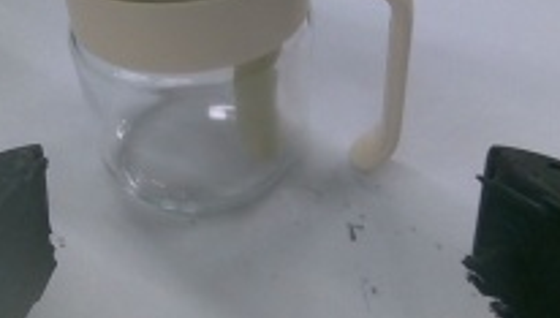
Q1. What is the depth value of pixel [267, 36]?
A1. Approximately 17.2cm.

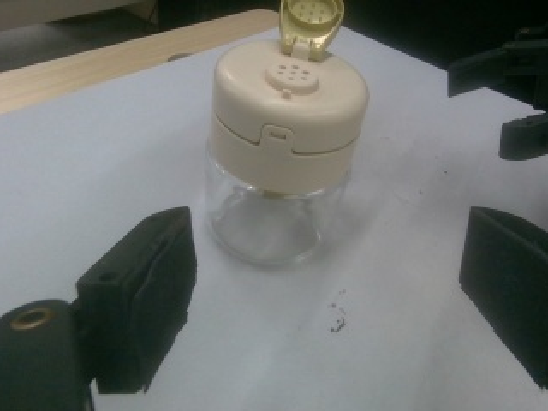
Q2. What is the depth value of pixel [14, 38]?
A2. Approximately 173.1cm.

